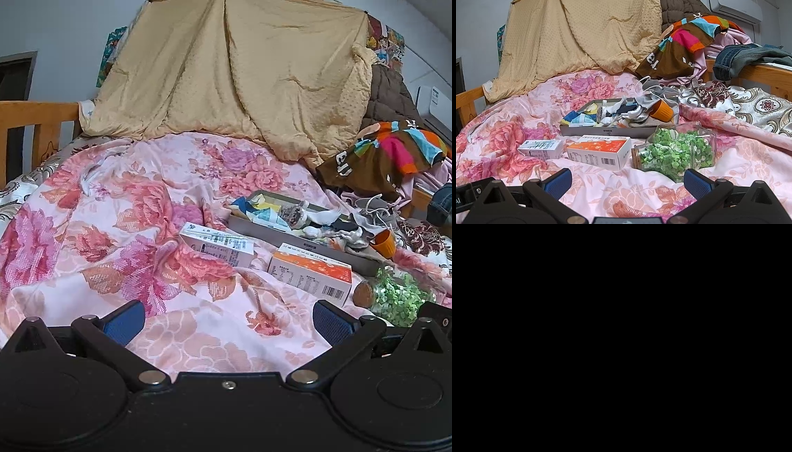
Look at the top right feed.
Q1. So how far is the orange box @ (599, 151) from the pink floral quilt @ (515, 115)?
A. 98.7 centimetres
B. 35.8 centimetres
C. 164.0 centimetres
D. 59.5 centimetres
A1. B

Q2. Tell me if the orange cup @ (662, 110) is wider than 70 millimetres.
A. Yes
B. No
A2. B

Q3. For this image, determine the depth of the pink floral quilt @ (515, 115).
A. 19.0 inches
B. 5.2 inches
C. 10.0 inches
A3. A

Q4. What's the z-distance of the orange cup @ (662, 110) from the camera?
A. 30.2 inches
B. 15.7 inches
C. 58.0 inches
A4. B

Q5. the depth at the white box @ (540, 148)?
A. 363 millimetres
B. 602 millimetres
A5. A

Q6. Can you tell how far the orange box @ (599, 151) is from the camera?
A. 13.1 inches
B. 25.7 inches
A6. A

